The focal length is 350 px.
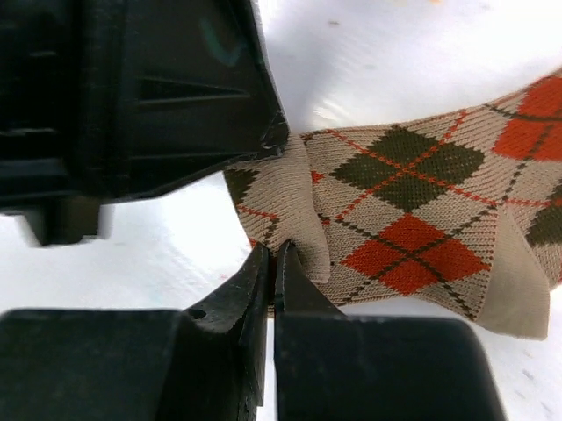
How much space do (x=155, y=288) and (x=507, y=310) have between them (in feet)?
0.520

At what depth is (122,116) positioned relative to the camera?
0.064 m

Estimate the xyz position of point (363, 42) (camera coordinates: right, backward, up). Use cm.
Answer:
(3.4, -15.2, 7.4)

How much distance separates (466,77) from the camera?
0.485ft

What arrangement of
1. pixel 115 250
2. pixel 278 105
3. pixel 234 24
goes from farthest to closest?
pixel 115 250
pixel 278 105
pixel 234 24

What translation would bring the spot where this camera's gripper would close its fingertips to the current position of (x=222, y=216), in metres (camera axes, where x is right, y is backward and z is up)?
(-0.026, -0.016, 0.015)

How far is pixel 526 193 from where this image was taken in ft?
0.466

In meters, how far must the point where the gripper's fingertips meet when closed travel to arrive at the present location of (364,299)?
0.045

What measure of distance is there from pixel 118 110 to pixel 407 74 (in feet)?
0.419

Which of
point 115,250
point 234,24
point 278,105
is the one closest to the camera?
point 234,24

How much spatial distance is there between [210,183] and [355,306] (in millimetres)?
89

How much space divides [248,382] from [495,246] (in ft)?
0.383

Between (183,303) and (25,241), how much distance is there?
0.091m

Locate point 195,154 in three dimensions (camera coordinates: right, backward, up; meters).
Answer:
(-0.027, -0.100, 0.016)

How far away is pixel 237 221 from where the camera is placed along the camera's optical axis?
0.164 m

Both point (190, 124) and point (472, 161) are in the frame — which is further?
point (472, 161)

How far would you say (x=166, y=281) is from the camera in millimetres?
171

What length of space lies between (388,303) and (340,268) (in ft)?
0.096

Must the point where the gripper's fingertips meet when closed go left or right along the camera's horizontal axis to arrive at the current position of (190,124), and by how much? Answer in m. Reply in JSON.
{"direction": "left", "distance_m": 0.021}

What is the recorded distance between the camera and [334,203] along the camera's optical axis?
0.498 feet

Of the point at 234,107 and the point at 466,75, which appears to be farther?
the point at 466,75

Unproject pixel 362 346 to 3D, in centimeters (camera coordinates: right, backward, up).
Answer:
(0.7, -3.2, -1.3)

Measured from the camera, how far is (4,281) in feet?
0.596

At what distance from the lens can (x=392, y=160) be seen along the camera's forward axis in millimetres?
147

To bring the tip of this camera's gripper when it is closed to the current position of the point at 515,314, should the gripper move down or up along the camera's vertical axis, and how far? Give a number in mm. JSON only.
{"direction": "down", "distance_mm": 24}

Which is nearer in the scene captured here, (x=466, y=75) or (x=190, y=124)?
(x=190, y=124)

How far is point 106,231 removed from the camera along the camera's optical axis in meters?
0.173
